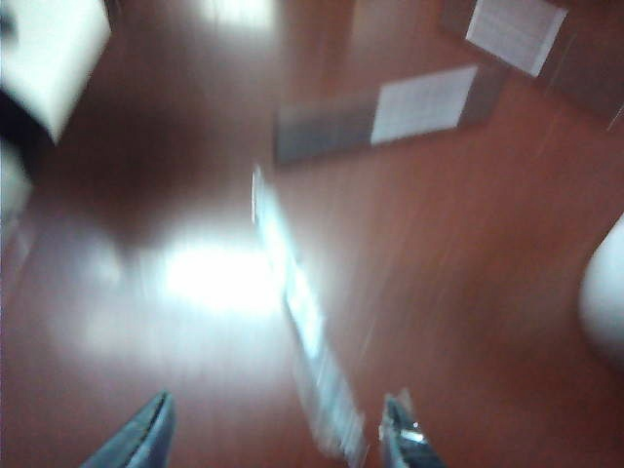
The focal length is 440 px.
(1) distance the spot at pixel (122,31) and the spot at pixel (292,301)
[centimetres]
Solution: Just about 21 centimetres.
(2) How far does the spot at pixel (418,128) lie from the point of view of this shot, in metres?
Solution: 0.27 metres or so.
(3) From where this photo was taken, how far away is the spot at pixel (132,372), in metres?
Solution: 0.20 metres.
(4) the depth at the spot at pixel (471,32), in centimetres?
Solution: That's 30 centimetres.
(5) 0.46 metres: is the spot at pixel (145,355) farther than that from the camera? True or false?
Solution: False.
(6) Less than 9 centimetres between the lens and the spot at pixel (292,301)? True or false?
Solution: False.
